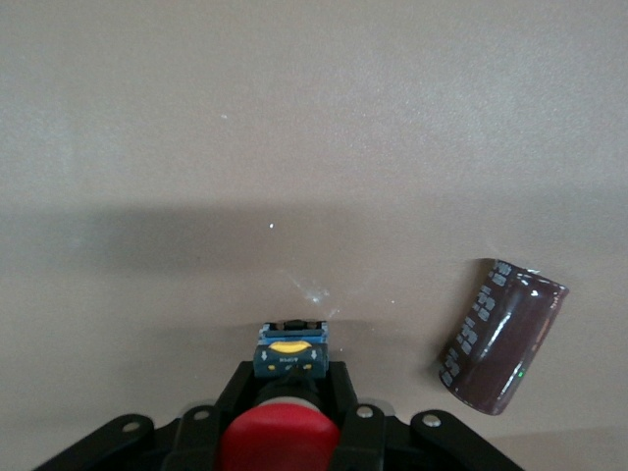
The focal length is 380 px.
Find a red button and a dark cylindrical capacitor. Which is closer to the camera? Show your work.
Red button: at (277, 441), depth: about 10.5 cm
Dark cylindrical capacitor: at (501, 337), depth: about 15.4 cm
Compare the depths: 10.5 < 15.4
Answer: red button
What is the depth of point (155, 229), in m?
0.168
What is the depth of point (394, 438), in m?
0.111
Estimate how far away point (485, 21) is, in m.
0.155
